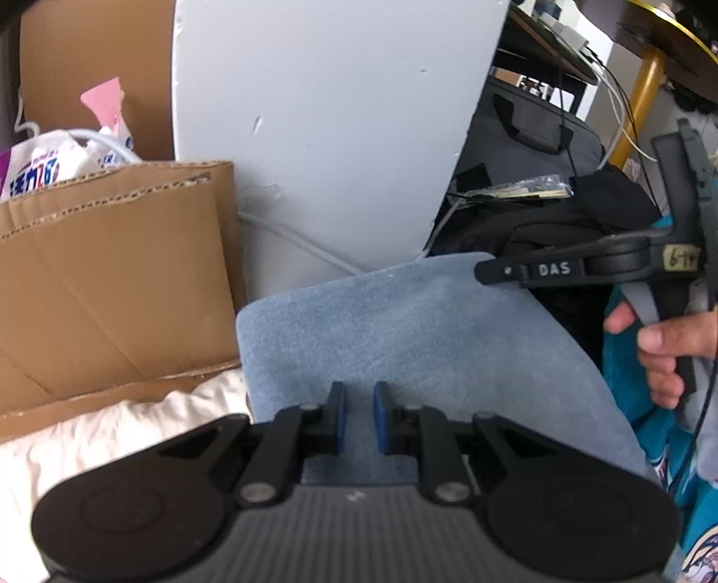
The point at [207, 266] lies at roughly 18.6 centimetres from the camera.
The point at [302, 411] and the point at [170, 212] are 11.8 centimetres apart.
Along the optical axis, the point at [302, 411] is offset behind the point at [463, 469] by 3.1 centimetres.
